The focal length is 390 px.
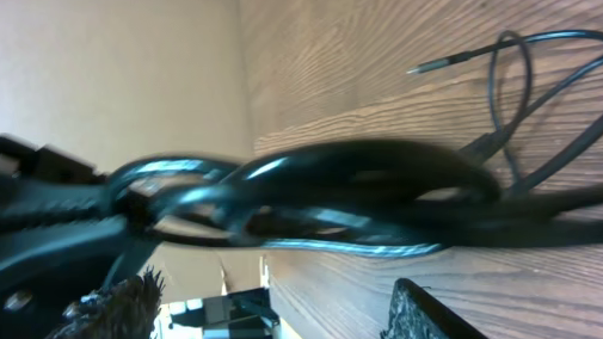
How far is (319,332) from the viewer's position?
2.333 feet

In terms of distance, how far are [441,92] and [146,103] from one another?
28.40 inches

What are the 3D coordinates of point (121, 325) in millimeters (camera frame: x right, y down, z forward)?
(-34, 29, 72)

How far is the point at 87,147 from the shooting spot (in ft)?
2.740

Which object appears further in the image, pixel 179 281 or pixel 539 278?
pixel 179 281

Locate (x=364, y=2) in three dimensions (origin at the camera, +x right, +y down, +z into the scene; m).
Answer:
(0.077, -0.205, 0.473)

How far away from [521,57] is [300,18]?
0.420 metres

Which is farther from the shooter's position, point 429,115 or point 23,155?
point 429,115

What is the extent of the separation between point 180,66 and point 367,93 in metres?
0.595

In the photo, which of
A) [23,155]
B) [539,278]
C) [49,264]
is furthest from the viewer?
[539,278]

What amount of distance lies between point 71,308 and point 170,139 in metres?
0.807

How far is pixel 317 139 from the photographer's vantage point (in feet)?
2.085

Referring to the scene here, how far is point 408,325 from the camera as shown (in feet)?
0.276

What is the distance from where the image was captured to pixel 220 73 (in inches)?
37.77

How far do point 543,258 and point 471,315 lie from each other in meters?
0.104

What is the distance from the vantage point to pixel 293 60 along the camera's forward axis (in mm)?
689

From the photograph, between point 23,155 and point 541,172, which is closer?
point 23,155

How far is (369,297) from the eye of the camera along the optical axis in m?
0.539

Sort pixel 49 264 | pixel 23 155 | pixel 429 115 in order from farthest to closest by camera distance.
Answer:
pixel 429 115 → pixel 23 155 → pixel 49 264

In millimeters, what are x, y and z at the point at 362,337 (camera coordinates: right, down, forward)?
(86, 240, 569)

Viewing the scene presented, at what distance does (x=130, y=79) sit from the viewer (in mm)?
875

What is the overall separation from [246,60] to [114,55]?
1.026 feet

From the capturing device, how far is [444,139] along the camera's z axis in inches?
14.97
